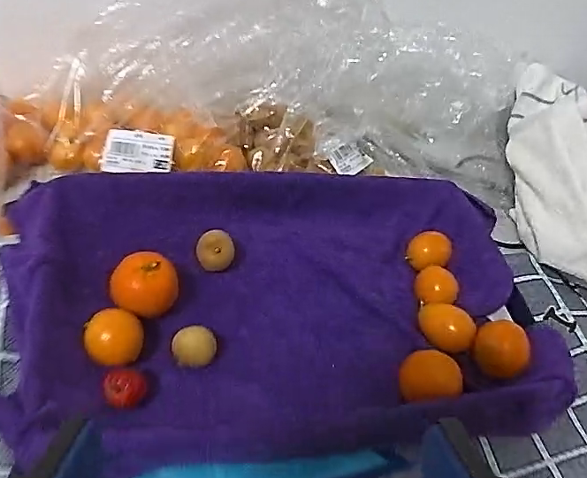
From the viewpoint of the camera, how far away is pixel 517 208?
49.0cm

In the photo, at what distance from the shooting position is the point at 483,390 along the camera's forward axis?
33.5cm

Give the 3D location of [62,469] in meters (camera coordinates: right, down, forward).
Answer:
(-0.044, 0.043, 0.089)

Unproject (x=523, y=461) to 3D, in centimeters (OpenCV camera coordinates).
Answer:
(15.3, 14.1, 31.1)

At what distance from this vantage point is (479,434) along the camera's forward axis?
0.32 meters

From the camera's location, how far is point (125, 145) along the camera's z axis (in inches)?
16.80

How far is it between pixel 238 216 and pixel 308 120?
4.59 inches

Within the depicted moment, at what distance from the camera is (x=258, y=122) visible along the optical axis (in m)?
0.48

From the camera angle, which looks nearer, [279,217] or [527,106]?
[279,217]

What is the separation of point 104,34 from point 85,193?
145mm

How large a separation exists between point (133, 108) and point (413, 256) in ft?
0.85

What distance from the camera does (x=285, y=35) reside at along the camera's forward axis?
1.549 ft

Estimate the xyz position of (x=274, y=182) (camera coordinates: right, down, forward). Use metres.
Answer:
(-0.014, -0.043, 0.416)

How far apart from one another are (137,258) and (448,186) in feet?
0.89

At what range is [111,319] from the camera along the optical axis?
0.967 feet

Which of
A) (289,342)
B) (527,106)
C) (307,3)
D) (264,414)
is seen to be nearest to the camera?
(264,414)

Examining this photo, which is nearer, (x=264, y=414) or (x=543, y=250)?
(x=264, y=414)

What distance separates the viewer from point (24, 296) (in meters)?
0.30

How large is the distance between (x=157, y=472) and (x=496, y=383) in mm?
224

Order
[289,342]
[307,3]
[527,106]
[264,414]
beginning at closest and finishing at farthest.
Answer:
1. [264,414]
2. [289,342]
3. [307,3]
4. [527,106]

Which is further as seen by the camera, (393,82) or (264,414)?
(393,82)

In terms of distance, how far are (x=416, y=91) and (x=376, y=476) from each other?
1.178ft

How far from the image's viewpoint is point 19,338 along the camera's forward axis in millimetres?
288
